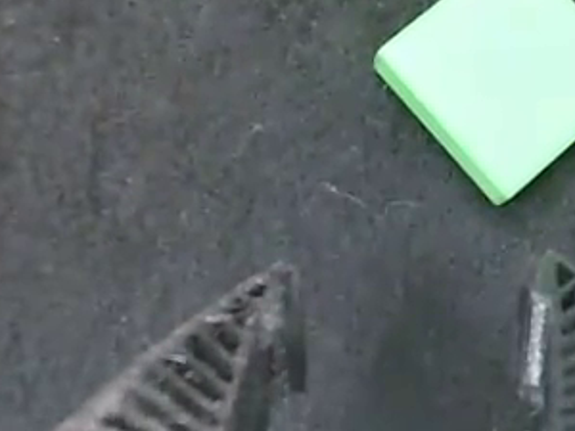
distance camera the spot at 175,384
Roughly 10.6 cm.

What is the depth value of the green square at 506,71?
Roughly 15.3 cm from the viewpoint.

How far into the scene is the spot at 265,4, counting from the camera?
Estimated at 16.2 cm.

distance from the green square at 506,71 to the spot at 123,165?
~7.1 cm

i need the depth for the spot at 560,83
About 15.3 cm from the camera.

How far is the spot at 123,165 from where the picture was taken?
The depth is 15.9 cm.

